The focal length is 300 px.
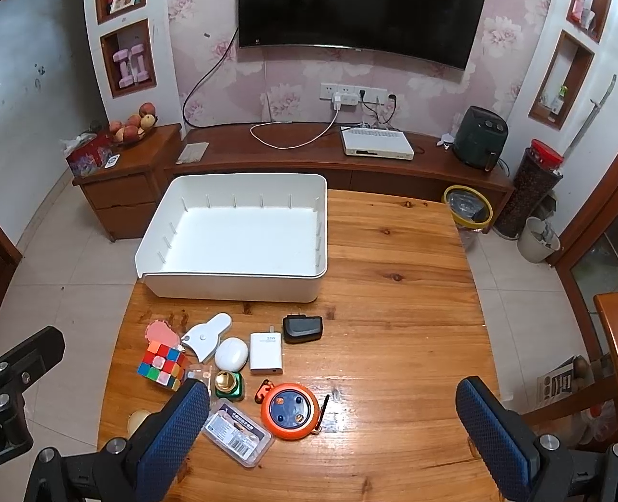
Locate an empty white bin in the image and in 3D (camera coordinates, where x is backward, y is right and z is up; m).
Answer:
(232, 286), at (-0.424, -0.112, -0.050)

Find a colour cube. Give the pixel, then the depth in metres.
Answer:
(162, 365), 0.342 metres

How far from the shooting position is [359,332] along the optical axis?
43.8 centimetres

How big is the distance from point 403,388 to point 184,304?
0.372m

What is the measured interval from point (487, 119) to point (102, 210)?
1.927 metres

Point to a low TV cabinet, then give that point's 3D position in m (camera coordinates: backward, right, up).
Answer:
(329, 157), at (-1.250, 0.083, 0.409)

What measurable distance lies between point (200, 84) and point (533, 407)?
2.174 meters

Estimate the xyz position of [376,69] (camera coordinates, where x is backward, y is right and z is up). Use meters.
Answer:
(-1.219, 0.301, 0.893)

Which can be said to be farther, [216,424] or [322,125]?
[322,125]

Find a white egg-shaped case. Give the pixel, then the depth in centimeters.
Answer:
[231, 352], 39.0 centimeters

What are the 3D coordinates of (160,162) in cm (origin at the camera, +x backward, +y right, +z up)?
(-116.2, -65.5, 40.8)

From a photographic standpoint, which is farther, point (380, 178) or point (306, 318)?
point (380, 178)

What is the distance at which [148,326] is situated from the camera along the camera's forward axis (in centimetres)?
41.6

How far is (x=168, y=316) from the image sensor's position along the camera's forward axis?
445 mm

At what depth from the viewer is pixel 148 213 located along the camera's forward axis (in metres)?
1.281

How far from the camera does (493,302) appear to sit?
1202 mm

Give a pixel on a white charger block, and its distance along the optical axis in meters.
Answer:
[265,351], 0.389 meters

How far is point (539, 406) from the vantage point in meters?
0.840

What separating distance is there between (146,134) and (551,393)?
2.152 metres

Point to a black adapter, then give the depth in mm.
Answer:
(303, 328), 417 mm

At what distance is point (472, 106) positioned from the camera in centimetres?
120.6

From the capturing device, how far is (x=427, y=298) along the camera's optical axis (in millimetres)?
481

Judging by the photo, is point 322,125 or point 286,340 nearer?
point 286,340
